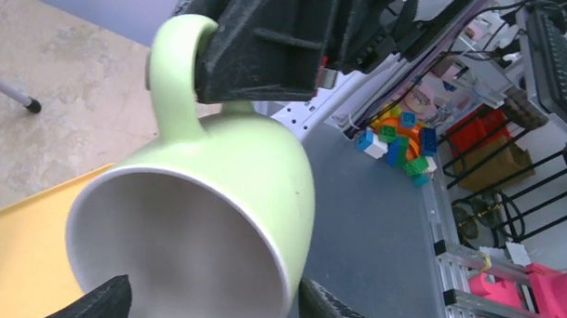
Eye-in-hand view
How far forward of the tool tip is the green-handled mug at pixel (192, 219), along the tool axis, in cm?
The forward offset of the green-handled mug at pixel (192, 219) from the gripper's fingertips along the gripper's axis is 3.6 centimeters.
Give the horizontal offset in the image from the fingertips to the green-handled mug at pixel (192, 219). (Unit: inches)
Seen from the wrist camera, the green-handled mug at pixel (192, 219) is offset from the fingertips by 0.4 inches left.
